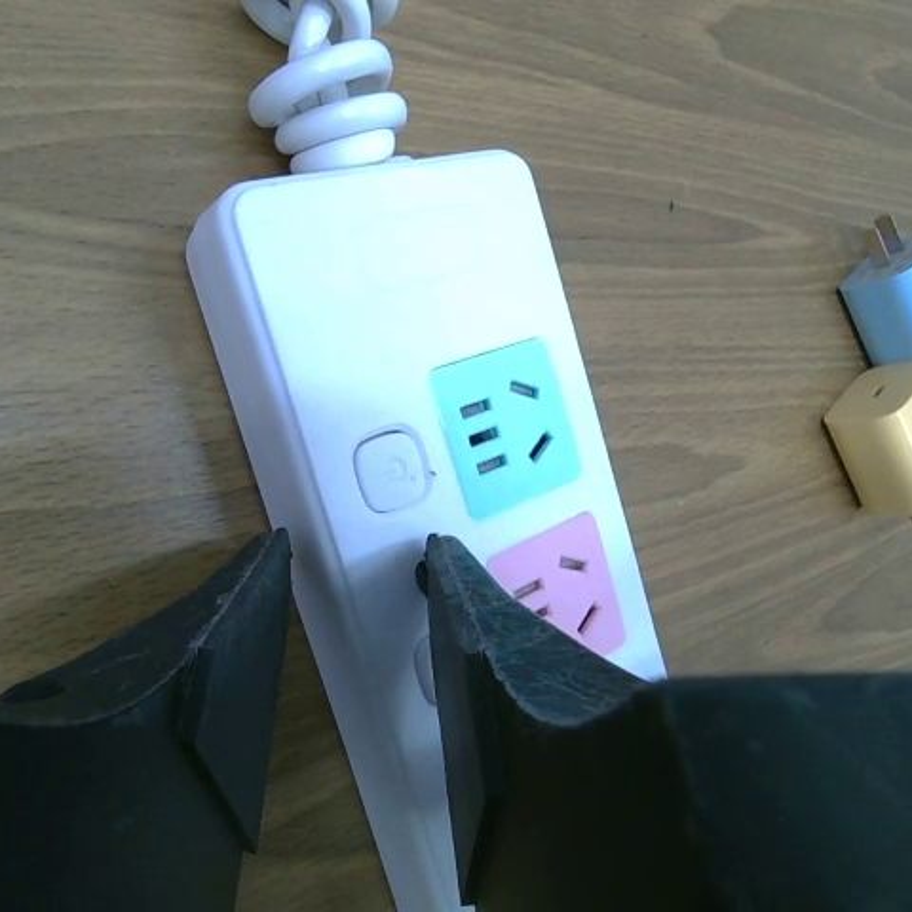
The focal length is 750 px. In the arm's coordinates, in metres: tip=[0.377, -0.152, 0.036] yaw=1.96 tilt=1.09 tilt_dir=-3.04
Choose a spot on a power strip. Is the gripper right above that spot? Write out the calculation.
Power strip: pixel (342, 285)
Where the gripper would land: (356, 547)
Gap right in the picture ~ -0.006 m
Gap up in the picture ~ 0.050 m
Picture right, in the arm's axes = (cos(yaw), sin(yaw)) = (cos(1.96), sin(1.96)) = (-0.379, 0.925)
Picture up, in the arm's axes = (-sin(yaw), cos(yaw)) = (-0.925, -0.379)
Move = gap right * picture right + gap up * picture up = -0.006 * (-0.379, 0.925) + 0.050 * (-0.925, -0.379) = (-0.044, -0.025) m
Goal = tip + move = (0.377, -0.152) + (-0.044, -0.025) = (0.333, -0.177) m
Distance to move = sqrt((-0.044)**2 + (-0.025)**2) = 0.051 m
Lined up (within 0.02 m)? 0.051 >= 0.02, so no
